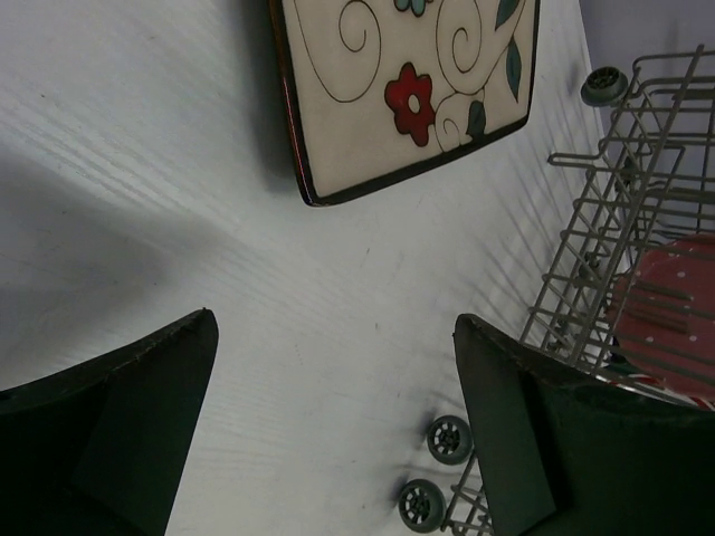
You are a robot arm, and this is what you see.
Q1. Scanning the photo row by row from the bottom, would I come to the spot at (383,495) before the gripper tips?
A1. Yes.

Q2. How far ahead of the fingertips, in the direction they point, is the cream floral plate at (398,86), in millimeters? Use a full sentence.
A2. Along where the gripper points, the separation between its tips and the cream floral plate at (398,86) is 119 mm.

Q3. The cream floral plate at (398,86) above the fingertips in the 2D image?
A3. Yes.

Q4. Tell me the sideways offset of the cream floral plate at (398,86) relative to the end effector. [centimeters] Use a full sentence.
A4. With respect to the gripper tips, the lateral displacement of the cream floral plate at (398,86) is 2.8 cm right.

